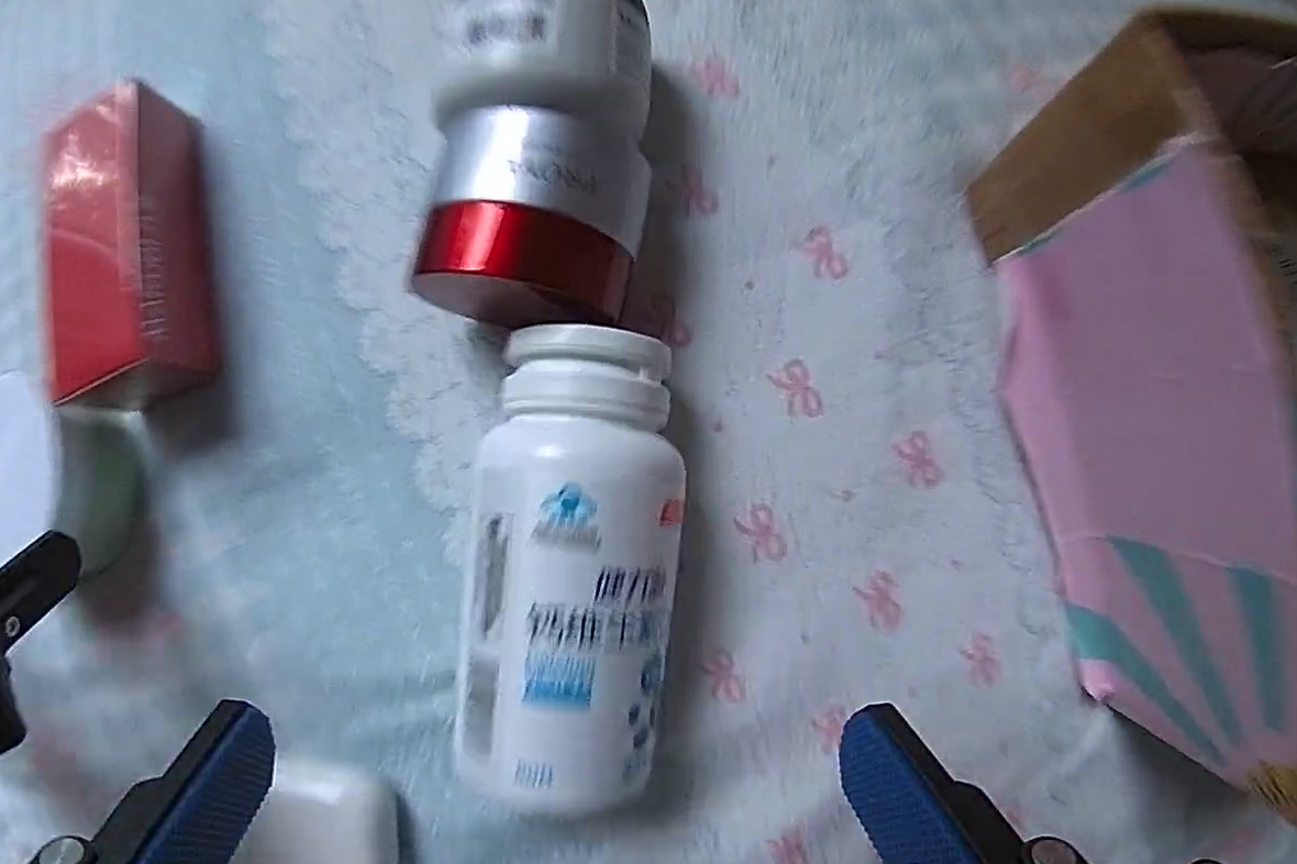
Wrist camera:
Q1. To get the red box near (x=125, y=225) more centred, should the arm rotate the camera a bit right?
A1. No

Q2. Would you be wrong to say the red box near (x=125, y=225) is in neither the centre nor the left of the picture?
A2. Yes

